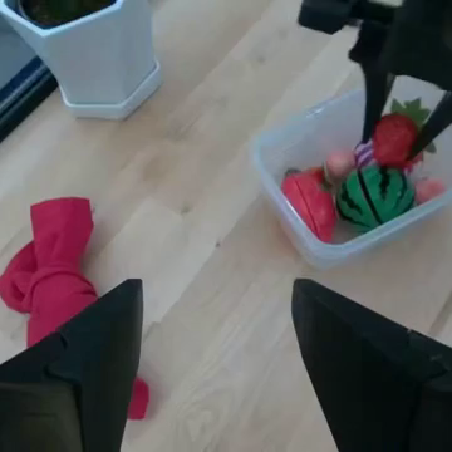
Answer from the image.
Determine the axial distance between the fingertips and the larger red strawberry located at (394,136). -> 8.3 in
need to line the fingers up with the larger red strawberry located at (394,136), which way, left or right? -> right
